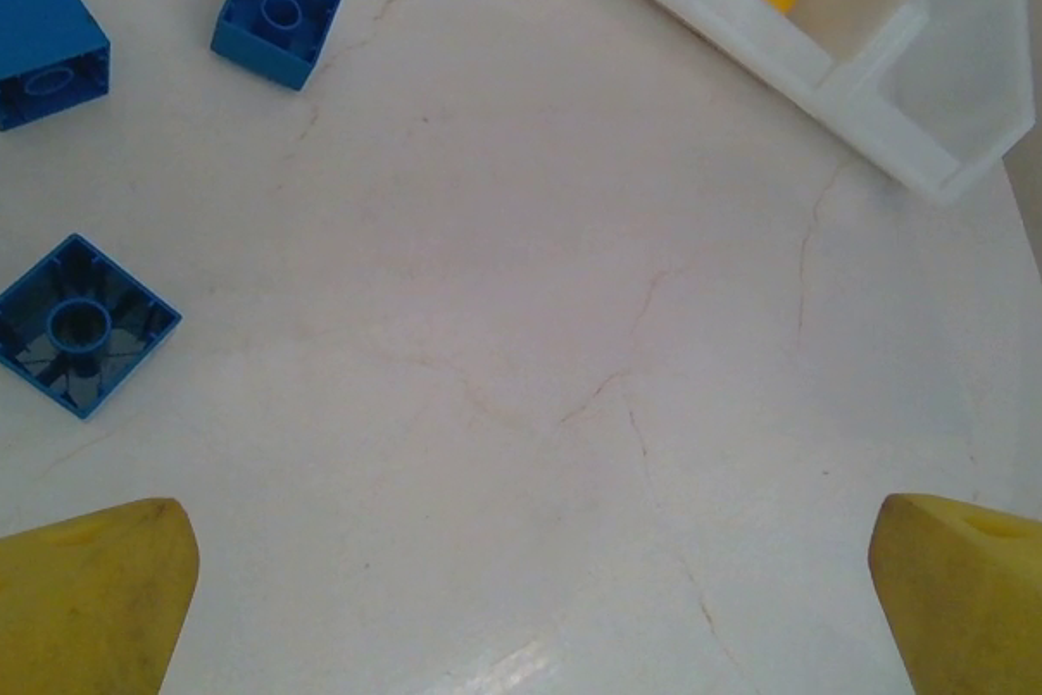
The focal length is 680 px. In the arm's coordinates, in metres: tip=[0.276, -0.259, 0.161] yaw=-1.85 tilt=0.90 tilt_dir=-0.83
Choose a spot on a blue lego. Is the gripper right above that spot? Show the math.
Blue lego: at (73, 328)
Going straight down, the gripper lands at: (278, 505)
Offset right in the picture ≈ -0.061 m
Offset up in the picture ≈ 0.042 m
Picture right, in the arm's axes = (cos(yaw), sin(yaw)) = (cos(-1.85), sin(-1.85)) = (-0.276, -0.961)
Picture up, in the arm's axes = (-sin(yaw), cos(yaw)) = (0.961, -0.276)
Move = offset right · picture right + offset up · picture up = -0.061 · (-0.276, -0.961) + 0.042 · (0.961, -0.276) = (0.057, 0.047) m
Goal = tip + move = (0.276, -0.259) + (0.057, 0.047) = (0.333, -0.212) m
Distance to move = √(0.057² + 0.047²) = 0.074 m
Lined up (within 0.02 m)? 0.074 ≥ 0.02, so no
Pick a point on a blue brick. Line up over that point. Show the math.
Blue brick: at (275, 18)
Going straight down, the gripper lands at: (278, 505)
Offset right in the picture ≈ -0.020 m
Offset up in the picture ≈ 0.154 m
Picture right, in the arm's axes = (cos(yaw), sin(yaw)) = (cos(-1.85), sin(-1.85)) = (-0.276, -0.961)
Picture up, in the arm's axes = (-sin(yaw), cos(yaw)) = (0.961, -0.276)
Move = offset right · picture right + offset up · picture up = -0.020 · (-0.276, -0.961) + 0.154 · (0.961, -0.276) = (0.154, -0.023) m
Goal = tip + move = (0.276, -0.259) + (0.154, -0.023) = (0.430, -0.282) m
Distance to move = √(0.154² + (-0.023)²) = 0.156 m
Lined up before the move (within 0.02 m)? 0.156 ≥ 0.02, so no
